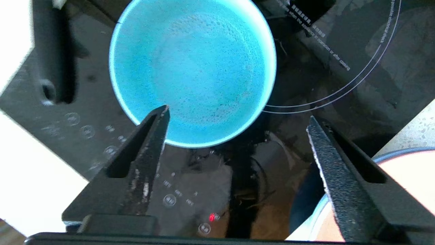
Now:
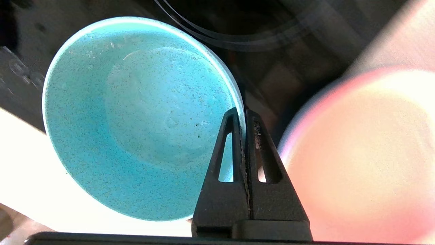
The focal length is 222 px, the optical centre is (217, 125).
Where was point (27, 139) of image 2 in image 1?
[67, 183]
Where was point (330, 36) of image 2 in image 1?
[373, 109]
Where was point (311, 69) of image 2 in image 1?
[351, 140]
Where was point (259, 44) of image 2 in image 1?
[299, 113]
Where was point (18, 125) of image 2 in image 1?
[62, 169]
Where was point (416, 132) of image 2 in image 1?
out of view
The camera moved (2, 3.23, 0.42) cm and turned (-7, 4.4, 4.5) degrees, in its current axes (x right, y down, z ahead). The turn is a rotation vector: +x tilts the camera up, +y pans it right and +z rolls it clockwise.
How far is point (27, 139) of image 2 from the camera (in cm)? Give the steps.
Same point in image 1: (67, 183)
Lens distortion: small
Corrected for the turn = (67, 183) rotated by (7, -4.4, -4.5) degrees = (50, 170)
Shift in y = 170 − 139 = 31 px
Pixels from centre = 170 − 125 = 45 px
Depth = (focal length × move down − pixels from centre × move ahead) ÷ shift = (222 × 3.23 − 45 × 0.42) ÷ 31 = (717.06 − 18.9) ÷ 31 = 698.16 ÷ 31 = 22.5 cm
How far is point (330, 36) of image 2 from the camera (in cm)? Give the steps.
Same point in image 1: (373, 109)
Lens distortion: small
Corrected for the turn = (373, 109) rotated by (7, -4.4, -4.5) degrees = (349, 72)
Shift in y = 72 − 36 = 36 px
Pixels from centre = 72 − 125 = -53 px
Depth = (focal length × move down − pixels from centre × move ahead) ÷ shift = (222 × 3.23 − (-53) × 0.42) ÷ 36 = (717.06 − (-22.26)) ÷ 36 = 739.32 ÷ 36 = 20.5 cm
